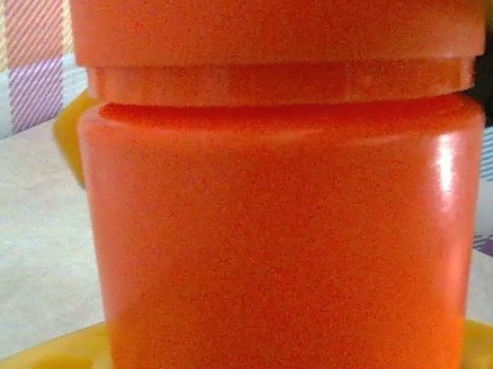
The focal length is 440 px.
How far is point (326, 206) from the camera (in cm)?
4.6
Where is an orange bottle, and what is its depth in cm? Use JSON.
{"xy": [278, 48], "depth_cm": 4.4}
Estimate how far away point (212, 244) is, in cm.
4.7
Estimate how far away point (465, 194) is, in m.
0.055
